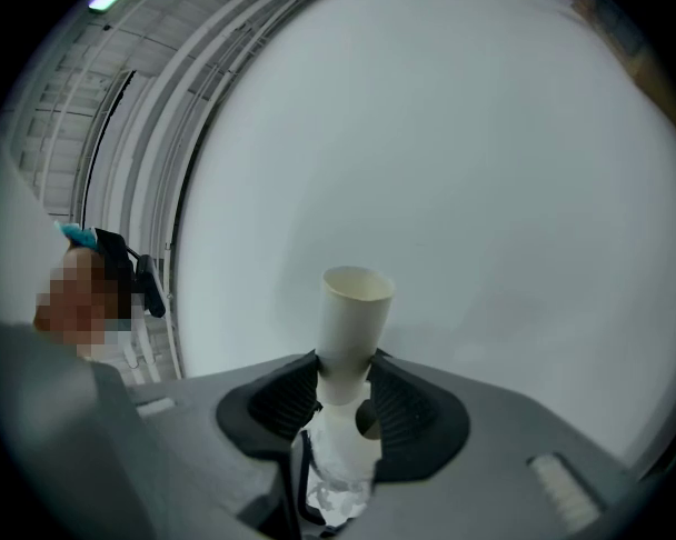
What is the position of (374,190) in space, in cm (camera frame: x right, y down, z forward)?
(5.3, -11.8, 23.2)

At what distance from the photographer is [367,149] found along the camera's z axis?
23.8 centimetres

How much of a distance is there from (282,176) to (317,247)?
0.207m

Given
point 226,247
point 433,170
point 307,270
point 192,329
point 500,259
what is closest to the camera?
point 500,259

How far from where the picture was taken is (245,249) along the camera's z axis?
1.364 feet

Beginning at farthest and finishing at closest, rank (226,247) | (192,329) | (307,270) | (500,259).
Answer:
(192,329) → (226,247) → (307,270) → (500,259)

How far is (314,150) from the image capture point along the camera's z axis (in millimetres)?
300

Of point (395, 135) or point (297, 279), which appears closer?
point (395, 135)

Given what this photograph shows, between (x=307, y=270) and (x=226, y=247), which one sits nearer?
(x=307, y=270)

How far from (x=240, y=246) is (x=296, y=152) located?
0.282m

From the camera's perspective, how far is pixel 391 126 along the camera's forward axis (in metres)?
0.215

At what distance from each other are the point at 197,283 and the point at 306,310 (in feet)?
2.457

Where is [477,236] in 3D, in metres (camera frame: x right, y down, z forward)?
(0.166, -0.041, 0.163)

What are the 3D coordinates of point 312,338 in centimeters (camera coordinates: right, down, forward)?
(-4.6, 12.3, 28.8)

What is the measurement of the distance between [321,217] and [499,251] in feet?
0.865

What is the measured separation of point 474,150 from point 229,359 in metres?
0.808

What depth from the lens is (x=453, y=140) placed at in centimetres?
17.0

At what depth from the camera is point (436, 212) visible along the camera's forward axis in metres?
0.188

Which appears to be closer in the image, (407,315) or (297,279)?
(407,315)

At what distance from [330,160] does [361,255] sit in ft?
0.617

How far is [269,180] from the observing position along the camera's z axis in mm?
374

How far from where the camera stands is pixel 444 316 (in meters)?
0.180

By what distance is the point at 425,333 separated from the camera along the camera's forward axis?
0.190m
